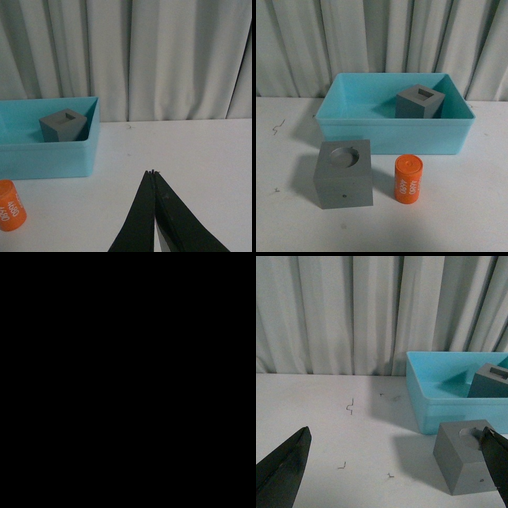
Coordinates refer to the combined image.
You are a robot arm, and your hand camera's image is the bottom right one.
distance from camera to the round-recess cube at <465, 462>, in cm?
Roughly 30.3 cm from the viewpoint.

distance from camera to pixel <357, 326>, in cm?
Roughly 57.1 cm from the viewpoint.

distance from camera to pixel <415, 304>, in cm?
Roughly 53.9 cm from the viewpoint.

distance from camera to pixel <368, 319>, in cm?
Roughly 55.9 cm from the viewpoint.

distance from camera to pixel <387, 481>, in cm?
Roughly 36.1 cm from the viewpoint.

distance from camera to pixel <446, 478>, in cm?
Roughly 36.2 cm from the viewpoint.

